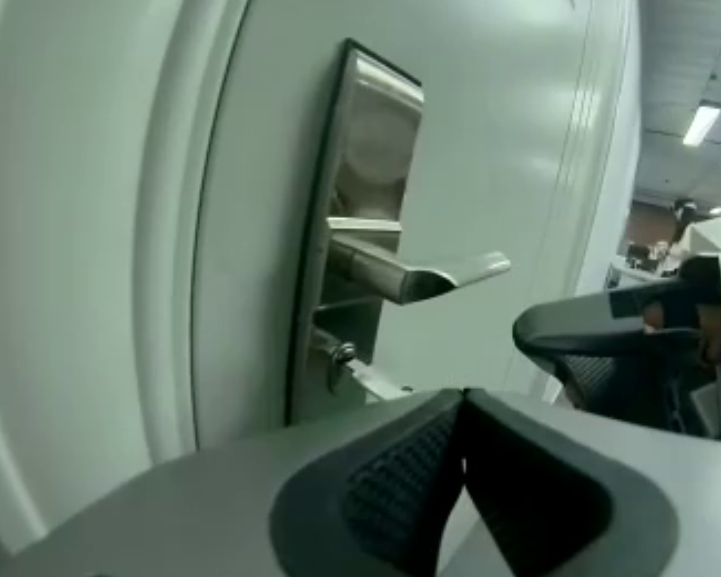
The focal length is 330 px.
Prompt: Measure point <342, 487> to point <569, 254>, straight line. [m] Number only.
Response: 0.924

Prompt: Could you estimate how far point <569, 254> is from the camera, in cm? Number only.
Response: 78.7

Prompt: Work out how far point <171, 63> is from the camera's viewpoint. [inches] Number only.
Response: 4.5

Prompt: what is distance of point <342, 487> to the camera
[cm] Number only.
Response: 6.7

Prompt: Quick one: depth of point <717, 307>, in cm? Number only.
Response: 11.6

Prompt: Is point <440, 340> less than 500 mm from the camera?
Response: Yes

